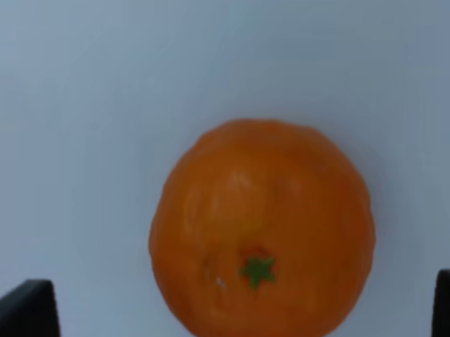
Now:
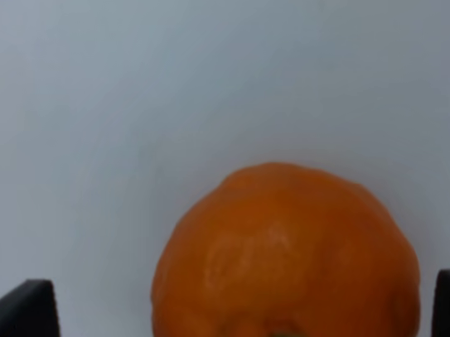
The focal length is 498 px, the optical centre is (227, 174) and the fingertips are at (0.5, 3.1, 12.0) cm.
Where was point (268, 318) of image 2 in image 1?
[241, 247]
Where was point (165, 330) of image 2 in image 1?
[162, 272]
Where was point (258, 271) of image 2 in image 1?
[226, 209]
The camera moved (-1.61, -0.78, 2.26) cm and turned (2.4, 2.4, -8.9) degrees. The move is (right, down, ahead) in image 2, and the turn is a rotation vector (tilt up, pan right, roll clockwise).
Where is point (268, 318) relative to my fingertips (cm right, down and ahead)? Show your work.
Same point in image 1: (241, 247)
Lens distortion: small
With the camera's turn undone = (241, 247) rotated by (-2.4, -2.4, 8.9) degrees = (207, 268)
Disparity in x = 207 − 268 = -61 px
Pixels from centre = 207 − 227 = -20 px
Depth = (focal length × move right − pixels from centre × move ahead) / disparity = (498 × (-1.61) − (-20) × 2.26) / (-61) = (-801.78 − (-45.2)) / (-61) = -756.58 / (-61) = 12.4 cm
Right of the camera = (x − centre x) × depth / focal length = (268 − 227) × 12.4 / 498 = 1.0 cm
Down from the camera = (y − centre y) × depth / focal length = (318 − 174) × 12.4 / 498 = 3.6 cm
From the fingertips = (right, down, depth) − fingertips = (1.0, 3.6, 12.4) − (0.5, 3.1, 12.0) = (0.5, 0.5, 0.4) cm
Is that point where the fingertips would close? yes
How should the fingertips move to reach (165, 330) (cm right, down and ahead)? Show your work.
Same point in image 1: (162, 272)
Lens distortion: small
With the camera's turn undone = (162, 272) rotated by (-2.4, -2.4, 8.9) degrees = (124, 281)
Disparity in y = 281 − 330 = -49 px
Pixels from centre = 281 − 174 = 107 px
Depth = (focal length × move down − pixels from centre × move ahead) / disparity = (498 × (-0.78) − 107 × 2.26) / (-49) = (-388.44 − 241.82) / (-49) = -630.26 / (-49) = 12.9 cm
Right of the camera = (x − centre x) × depth / focal length = (165 − 227) × 12.9 / 498 = -1.6 cm
Down from the camera = (y − centre y) × depth / focal length = (330 − 174) × 12.9 / 498 = 4.0 cm
From the fingertips = (right, down, depth) − fingertips = (-1.6, 4.0, 12.9) − (0.5, 3.1, 12.0) = (-2.1, 0.9, 0.9) cm
Is that point where the fingertips would close? maybe
